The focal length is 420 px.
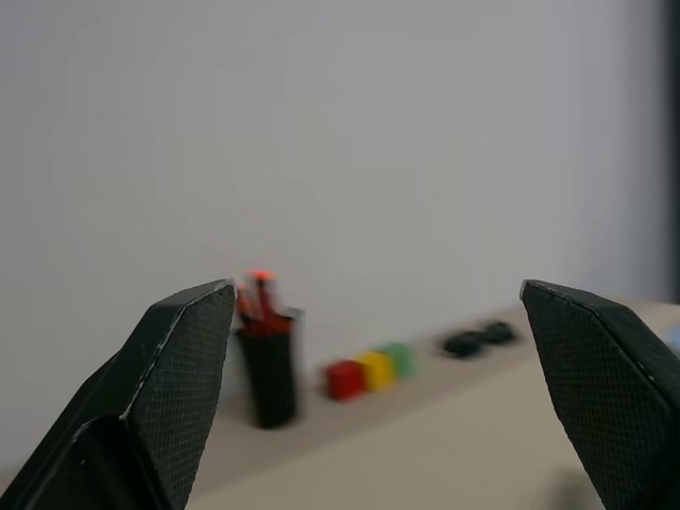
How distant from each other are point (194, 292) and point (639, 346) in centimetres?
8.1

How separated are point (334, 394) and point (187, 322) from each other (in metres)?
0.498

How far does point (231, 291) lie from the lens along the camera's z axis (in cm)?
10.0

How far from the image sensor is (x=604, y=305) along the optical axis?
7.6 cm

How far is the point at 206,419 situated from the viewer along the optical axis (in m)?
0.082

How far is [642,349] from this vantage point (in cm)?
6.5

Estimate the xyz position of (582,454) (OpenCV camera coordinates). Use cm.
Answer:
(4.5, 3.7, 7.7)

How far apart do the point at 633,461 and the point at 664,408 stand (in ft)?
0.038

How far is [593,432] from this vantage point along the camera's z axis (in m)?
0.074

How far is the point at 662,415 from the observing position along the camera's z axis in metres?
0.058

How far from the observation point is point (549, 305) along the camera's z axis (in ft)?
0.294

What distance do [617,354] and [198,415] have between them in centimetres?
7.3

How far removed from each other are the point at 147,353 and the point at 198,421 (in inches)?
0.80

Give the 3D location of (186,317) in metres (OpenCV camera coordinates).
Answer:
(-0.027, 0.011, 0.074)

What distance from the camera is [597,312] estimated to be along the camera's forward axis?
74 millimetres

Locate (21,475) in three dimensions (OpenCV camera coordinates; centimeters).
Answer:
(-4.0, 2.7, 5.2)

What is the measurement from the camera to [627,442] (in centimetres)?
6.5

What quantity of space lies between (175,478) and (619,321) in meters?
0.079
